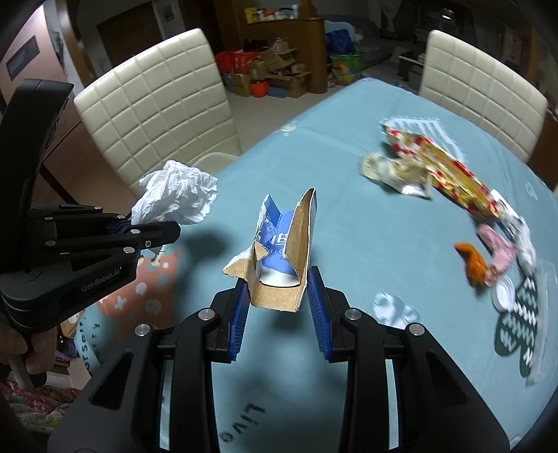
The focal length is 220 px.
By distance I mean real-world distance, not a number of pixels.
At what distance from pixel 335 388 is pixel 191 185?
7.94 inches

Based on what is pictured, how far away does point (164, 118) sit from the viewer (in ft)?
1.549

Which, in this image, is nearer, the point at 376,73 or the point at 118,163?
the point at 118,163

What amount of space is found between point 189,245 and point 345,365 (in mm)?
196

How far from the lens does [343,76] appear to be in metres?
1.988

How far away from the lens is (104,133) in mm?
365

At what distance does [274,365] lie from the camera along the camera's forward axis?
0.149 m

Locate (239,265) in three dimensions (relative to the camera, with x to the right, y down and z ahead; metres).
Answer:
(-0.019, 0.020, 0.102)

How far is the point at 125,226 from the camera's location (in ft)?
0.413

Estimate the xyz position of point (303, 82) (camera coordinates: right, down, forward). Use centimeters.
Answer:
(26.3, -147.1, 189.1)

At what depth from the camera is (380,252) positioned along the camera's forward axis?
0.630ft

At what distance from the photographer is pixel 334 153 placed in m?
0.275

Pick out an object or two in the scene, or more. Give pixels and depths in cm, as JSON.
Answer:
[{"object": "torn blue box", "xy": [283, 244], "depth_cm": 12.8}]

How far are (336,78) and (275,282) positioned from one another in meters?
2.697

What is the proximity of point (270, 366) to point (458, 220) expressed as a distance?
26.1 centimetres

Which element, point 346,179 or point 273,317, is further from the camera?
point 346,179

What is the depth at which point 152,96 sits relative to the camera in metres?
0.413
